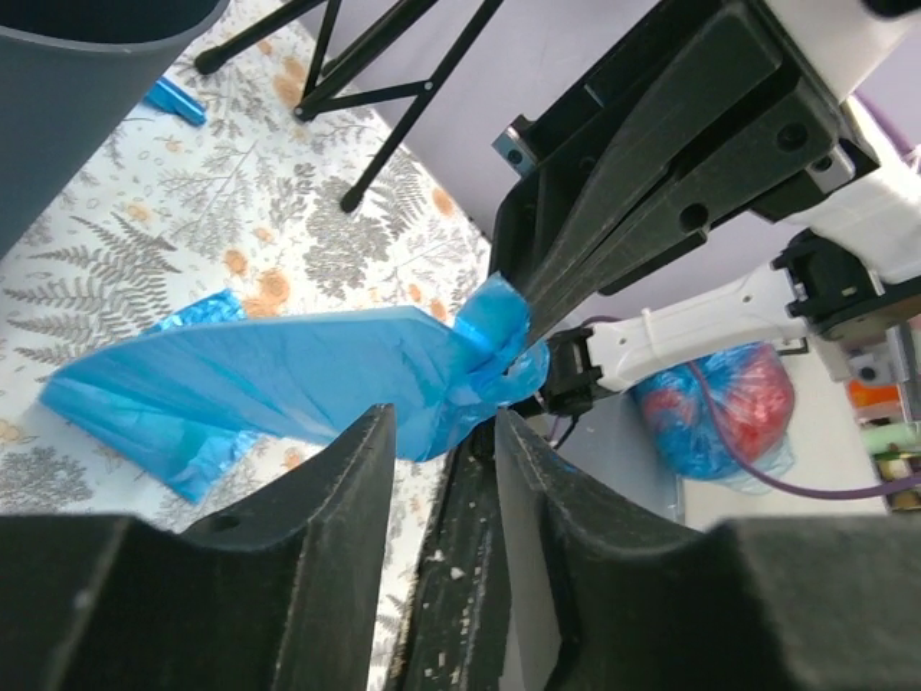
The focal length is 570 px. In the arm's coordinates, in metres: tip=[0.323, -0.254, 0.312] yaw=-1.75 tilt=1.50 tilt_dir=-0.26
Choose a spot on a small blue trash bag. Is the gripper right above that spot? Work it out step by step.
Small blue trash bag: pixel (289, 389)
Spot straight below the gripper: (70, 573)
Gap right in the image ≈ -0.003 m
Gap up in the image ≈ 0.036 m
Image right, in the arm's axes = (cos(yaw), sin(yaw)) = (cos(-1.75), sin(-1.75)) = (-0.178, -0.984)
Image up, in the arm's axes = (-sin(yaw), cos(yaw)) = (0.984, -0.178)
Move = gap right × image right + gap up × image up = -0.003 × (-0.178, -0.984) + 0.036 × (0.984, -0.178) = (0.036, -0.003) m
New position = tip + move = (0.323, -0.254) + (0.036, -0.003) = (0.359, -0.257) m
Distance to move = √(0.036² + (-0.003)²) = 0.036 m
Lined up (within 0.02 m)? 0.036 ≥ 0.02, so no
